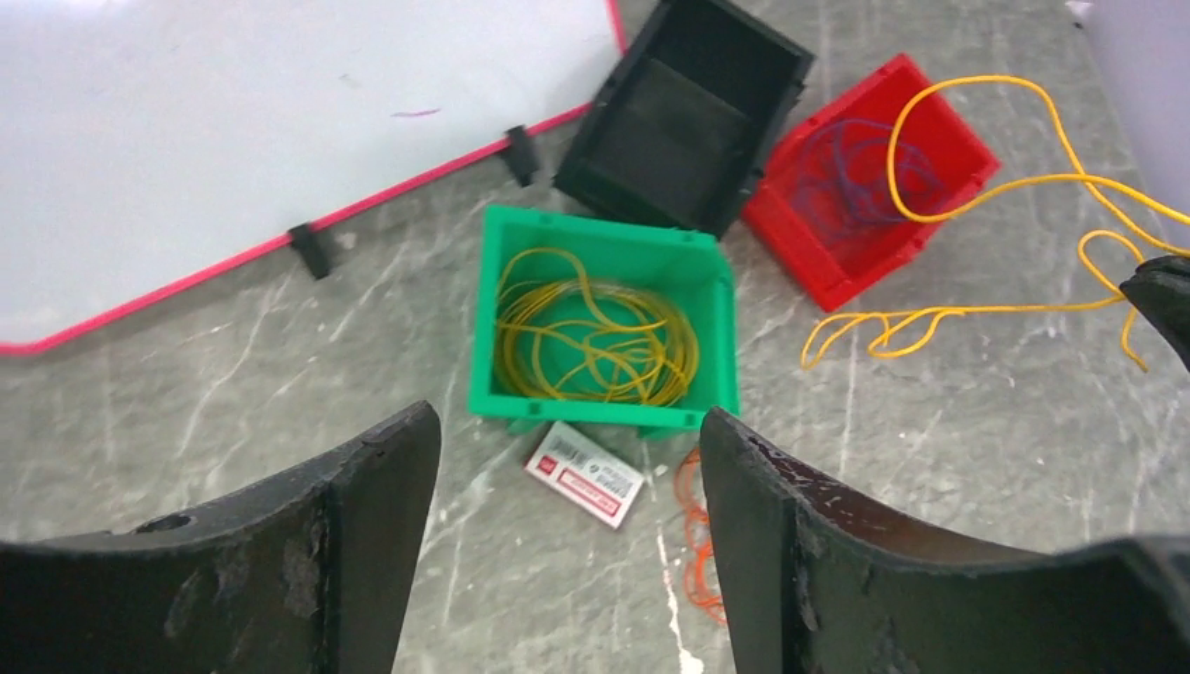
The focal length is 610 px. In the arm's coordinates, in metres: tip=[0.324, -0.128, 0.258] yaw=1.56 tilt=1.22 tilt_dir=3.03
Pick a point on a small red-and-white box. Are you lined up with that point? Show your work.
Small red-and-white box: pixel (571, 464)
Going straight down, the gripper lands at: (477, 490)
Gap right in the picture ≈ 0.056 m
Gap up in the picture ≈ 0.017 m
Picture right, in the arm's axes = (cos(yaw), sin(yaw)) = (cos(1.56), sin(1.56)) = (0.011, 1.000)
Picture up, in the arm's axes = (-sin(yaw), cos(yaw)) = (-1.000, 0.011)
Move = gap right · picture right + gap up · picture up = 0.056 · (0.011, 1.000) + 0.017 · (-1.000, 0.011) = (-0.016, 0.056) m
Goal = tip + move = (0.324, -0.128) + (-0.016, 0.056) = (0.308, -0.072) m
Length of the move = √((-0.016)² + 0.056²) = 0.058 m
Lined up (within 0.02 m)? 0.058 ≥ 0.02, so no
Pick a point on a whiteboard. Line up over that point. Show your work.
Whiteboard: pixel (212, 122)
Going straight down, the gripper lands at: (477, 490)
Gap right in the picture ≈ -0.164 m
Gap up in the picture ≈ 0.184 m
Picture right, in the arm's axes = (cos(yaw), sin(yaw)) = (cos(1.56), sin(1.56)) = (0.011, 1.000)
Picture up, in the arm's axes = (-sin(yaw), cos(yaw)) = (-1.000, 0.011)
Move = gap right · picture right + gap up · picture up = -0.164 · (0.011, 1.000) + 0.184 · (-1.000, 0.011) = (-0.186, -0.162) m
Goal = tip + move = (0.324, -0.128) + (-0.186, -0.162) = (0.138, -0.290) m
Length of the move = √((-0.186)² + (-0.162)²) = 0.247 m
Lined up before the move (within 0.02 m)? 0.247 ≥ 0.02, so no
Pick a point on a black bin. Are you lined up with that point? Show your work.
Black bin: pixel (663, 162)
Going straight down, the gripper lands at: (477, 490)
Gap right in the picture ≈ 0.125 m
Gap up in the picture ≈ 0.256 m
Picture right, in the arm's axes = (cos(yaw), sin(yaw)) = (cos(1.56), sin(1.56)) = (0.011, 1.000)
Picture up, in the arm's axes = (-sin(yaw), cos(yaw)) = (-1.000, 0.011)
Move = gap right · picture right + gap up · picture up = 0.125 · (0.011, 1.000) + 0.256 · (-1.000, 0.011) = (-0.255, 0.128) m
Goal = tip + move = (0.324, -0.128) + (-0.255, 0.128) = (0.069, 0.000) m
Length of the move = √((-0.255)² + 0.128²) = 0.285 m
Lined up (within 0.02 m)? 0.285 ≥ 0.02, so no
